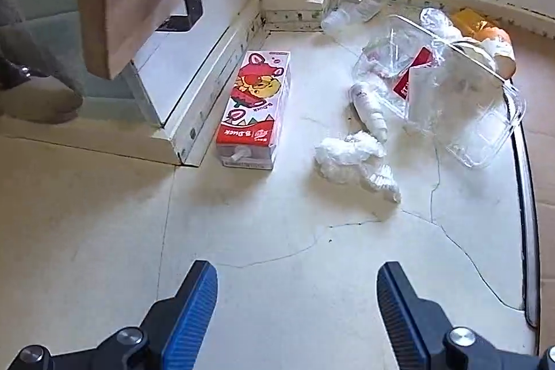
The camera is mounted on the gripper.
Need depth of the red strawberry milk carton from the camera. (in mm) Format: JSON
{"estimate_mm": 324}
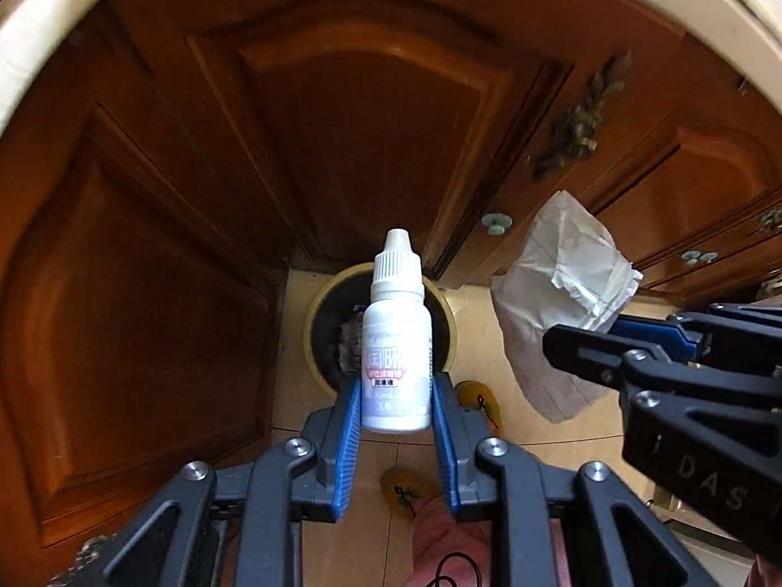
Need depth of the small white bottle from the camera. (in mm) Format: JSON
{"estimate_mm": 111}
